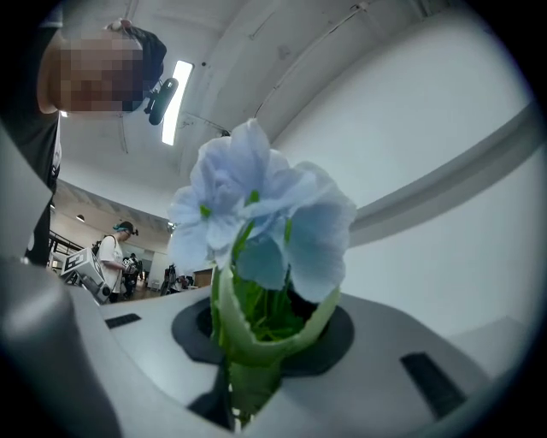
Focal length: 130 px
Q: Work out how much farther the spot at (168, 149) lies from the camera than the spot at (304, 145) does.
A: 0.85 metres
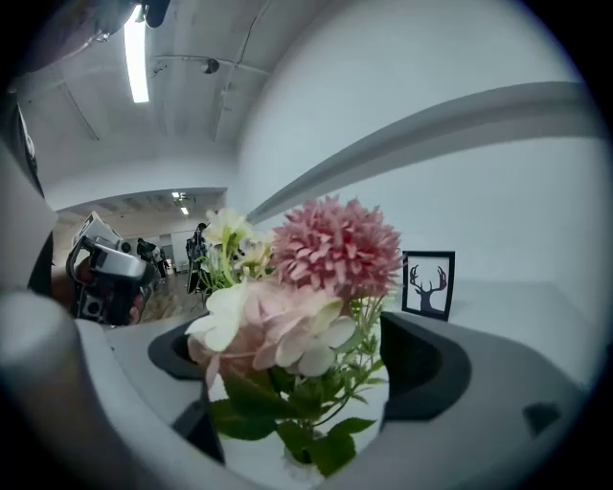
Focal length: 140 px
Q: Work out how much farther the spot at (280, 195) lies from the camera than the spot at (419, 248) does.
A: 0.82 metres
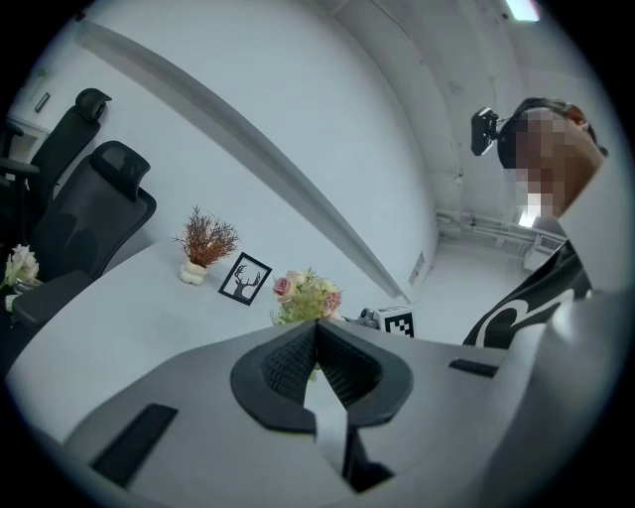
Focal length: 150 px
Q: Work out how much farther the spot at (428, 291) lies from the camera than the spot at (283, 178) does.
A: 1.54 metres
